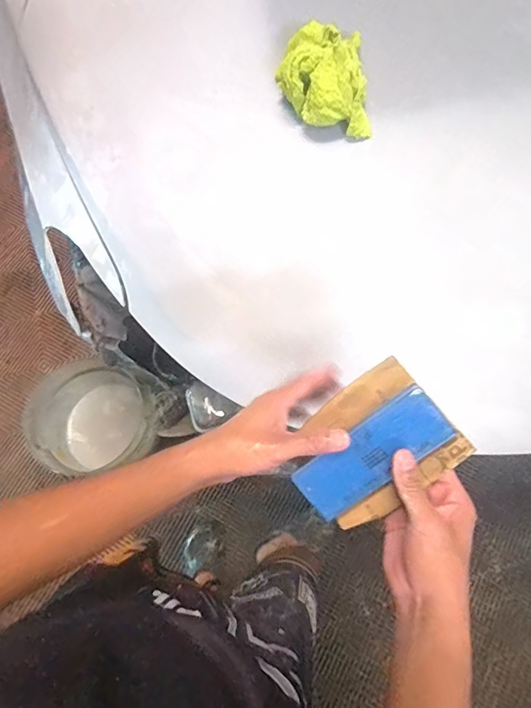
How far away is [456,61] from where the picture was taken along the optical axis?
64.5 centimetres

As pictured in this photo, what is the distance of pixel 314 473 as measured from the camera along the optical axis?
0.404 metres

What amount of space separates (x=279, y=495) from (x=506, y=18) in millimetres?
1181

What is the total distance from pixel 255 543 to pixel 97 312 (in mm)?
818

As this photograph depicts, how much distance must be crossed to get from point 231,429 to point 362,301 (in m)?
0.335

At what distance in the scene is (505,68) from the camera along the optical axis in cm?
62.9

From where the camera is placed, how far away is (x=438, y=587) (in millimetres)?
339

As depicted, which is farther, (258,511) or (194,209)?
(258,511)

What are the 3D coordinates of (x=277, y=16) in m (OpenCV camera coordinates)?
(0.018, -0.514, 0.658)

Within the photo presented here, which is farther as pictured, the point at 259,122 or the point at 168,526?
the point at 168,526

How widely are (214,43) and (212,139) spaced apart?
0.160 metres

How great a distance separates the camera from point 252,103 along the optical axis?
0.642 metres

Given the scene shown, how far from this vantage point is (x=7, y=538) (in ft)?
1.078

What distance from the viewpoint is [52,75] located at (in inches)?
25.60

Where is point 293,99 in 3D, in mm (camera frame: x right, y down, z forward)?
(38, -348, 591)

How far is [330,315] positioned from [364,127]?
26.6cm

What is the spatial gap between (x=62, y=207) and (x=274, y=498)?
96.7cm

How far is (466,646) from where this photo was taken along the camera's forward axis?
32.6cm

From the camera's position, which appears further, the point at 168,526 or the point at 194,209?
the point at 168,526

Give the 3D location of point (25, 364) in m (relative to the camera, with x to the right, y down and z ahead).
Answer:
(-0.825, 0.035, 1.488)

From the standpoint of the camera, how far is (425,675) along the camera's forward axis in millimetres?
327
